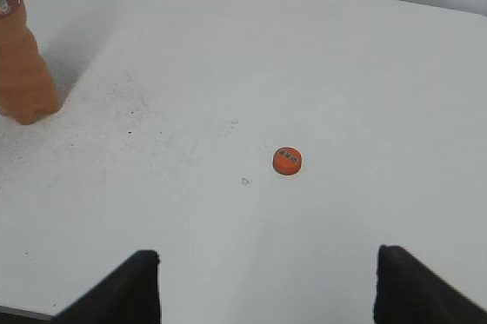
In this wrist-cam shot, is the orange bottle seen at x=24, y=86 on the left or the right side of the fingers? Left, as far as I can tell.
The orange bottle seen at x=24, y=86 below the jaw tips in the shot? No.
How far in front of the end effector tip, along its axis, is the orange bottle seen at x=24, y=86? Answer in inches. 12.1 inches along the approach axis.
